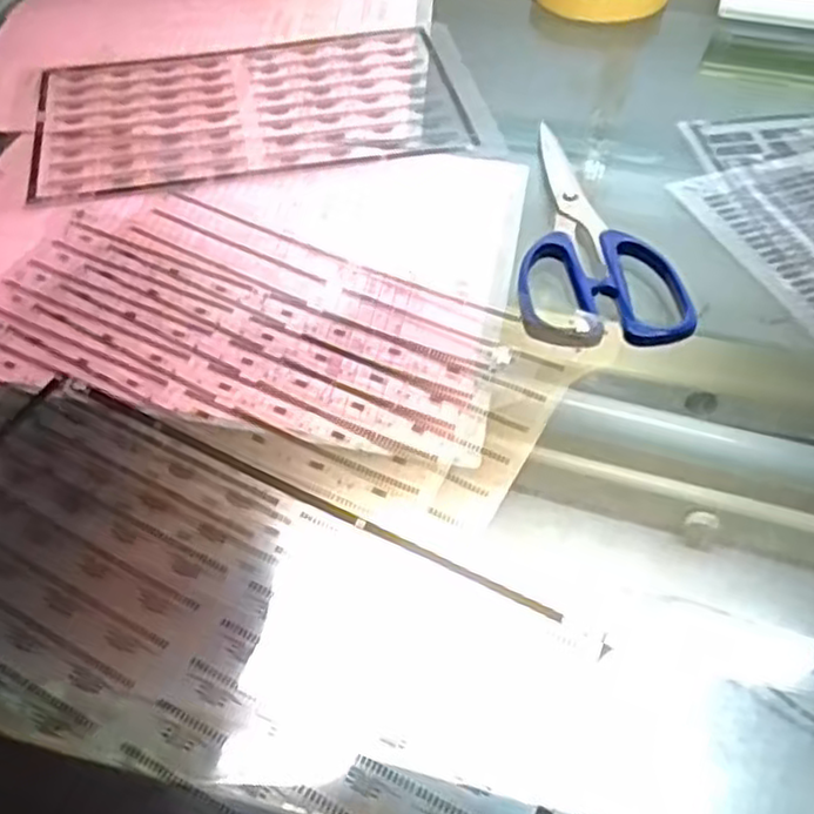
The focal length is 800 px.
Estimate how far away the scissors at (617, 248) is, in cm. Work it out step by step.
Edge pixels: (538, 145), (698, 325)
Actual size parallel to the image plane ~ 12.2 cm
Size in the image = sqrt((698 - 538)**2 + (325 - 145)**2) = 241 px
Depth = focal length * actual size / size in the image = 800 * 12.2 / 241 = 40.5 cm
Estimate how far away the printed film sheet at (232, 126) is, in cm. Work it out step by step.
Edge pixels: (34, 136), (424, 90)
Actual size parallel to the image plane ~ 24.3 cm
Size in the image = sqrt((424 - 34)**2 + (136 - 90)**2) = 393 px
Depth = focal length * actual size / size in the image = 800 * 24.3 / 393 = 49.5 cm
